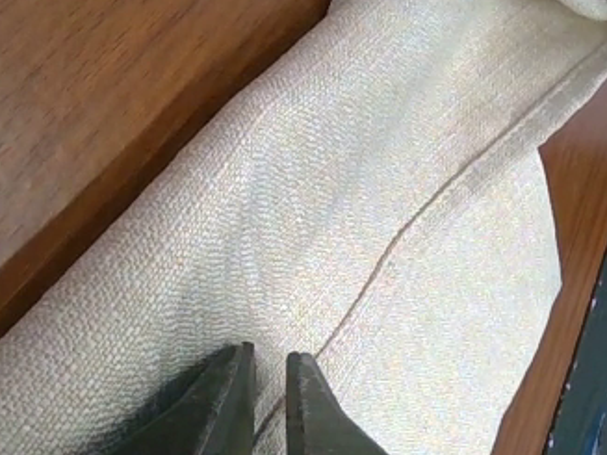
* **tool tip to the cloth at (355, 216):** 4.7 centimetres
